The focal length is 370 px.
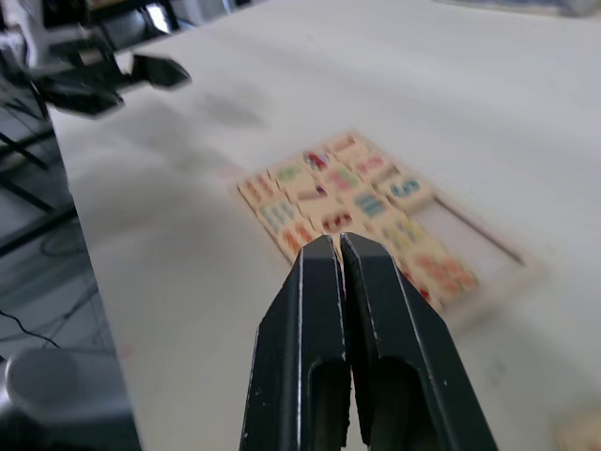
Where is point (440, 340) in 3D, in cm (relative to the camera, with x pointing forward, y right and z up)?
(6.2, 2.4, -2.0)

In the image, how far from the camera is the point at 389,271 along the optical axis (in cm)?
7.4

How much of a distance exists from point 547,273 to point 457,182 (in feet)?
0.295

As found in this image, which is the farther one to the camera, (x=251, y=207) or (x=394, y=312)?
(x=251, y=207)

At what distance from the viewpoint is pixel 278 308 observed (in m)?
0.068

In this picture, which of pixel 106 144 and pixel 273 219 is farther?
pixel 106 144

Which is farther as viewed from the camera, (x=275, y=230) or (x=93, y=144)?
(x=93, y=144)

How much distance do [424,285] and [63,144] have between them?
1.464ft

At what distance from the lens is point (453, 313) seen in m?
0.196

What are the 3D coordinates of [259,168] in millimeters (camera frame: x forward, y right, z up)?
(328, -37, 48)

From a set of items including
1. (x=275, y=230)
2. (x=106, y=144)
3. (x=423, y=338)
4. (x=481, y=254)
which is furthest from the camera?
(x=106, y=144)

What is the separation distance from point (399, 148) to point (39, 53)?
0.311 meters

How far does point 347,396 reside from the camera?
0.061 metres

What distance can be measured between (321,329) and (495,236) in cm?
20.4

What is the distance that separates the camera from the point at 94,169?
15.09 inches

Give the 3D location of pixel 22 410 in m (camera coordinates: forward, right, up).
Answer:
(0.321, -0.246, -0.165)

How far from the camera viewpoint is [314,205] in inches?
10.84

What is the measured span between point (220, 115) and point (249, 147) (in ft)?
0.294

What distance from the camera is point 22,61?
1.026 ft

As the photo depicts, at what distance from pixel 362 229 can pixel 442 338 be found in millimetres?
187

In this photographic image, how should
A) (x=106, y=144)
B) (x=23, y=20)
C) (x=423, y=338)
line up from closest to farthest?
(x=423, y=338)
(x=23, y=20)
(x=106, y=144)

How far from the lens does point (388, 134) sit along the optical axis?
33.0cm

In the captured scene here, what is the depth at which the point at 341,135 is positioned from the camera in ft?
1.119
